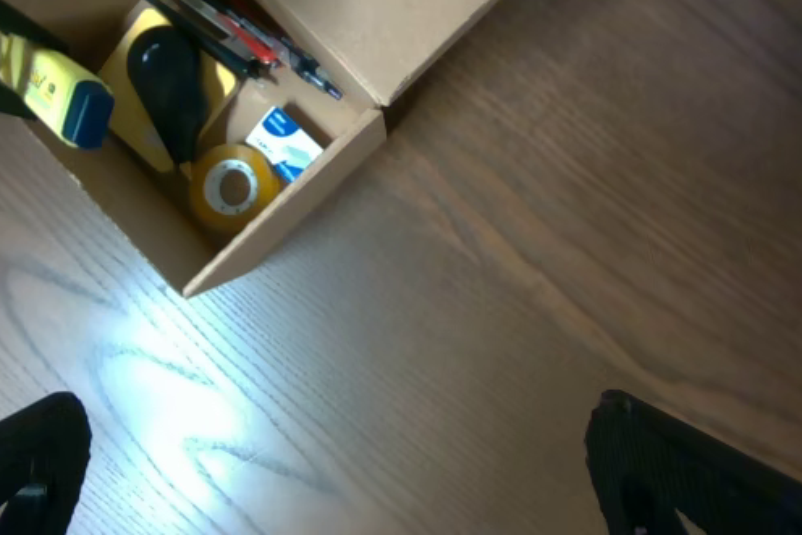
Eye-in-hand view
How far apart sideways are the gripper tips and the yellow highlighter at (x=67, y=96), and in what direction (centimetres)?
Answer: 9.2cm left
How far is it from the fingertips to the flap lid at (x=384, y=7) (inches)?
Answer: ~7.8in
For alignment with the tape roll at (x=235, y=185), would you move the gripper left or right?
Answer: Left
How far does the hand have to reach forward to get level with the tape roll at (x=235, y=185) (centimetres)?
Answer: ~24.8cm
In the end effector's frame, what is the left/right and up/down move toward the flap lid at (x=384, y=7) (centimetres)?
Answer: 2.3cm right; 6.9cm up
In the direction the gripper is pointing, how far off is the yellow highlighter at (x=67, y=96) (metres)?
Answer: ~0.114m
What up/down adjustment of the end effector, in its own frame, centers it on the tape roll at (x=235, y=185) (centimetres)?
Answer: 3.5cm down
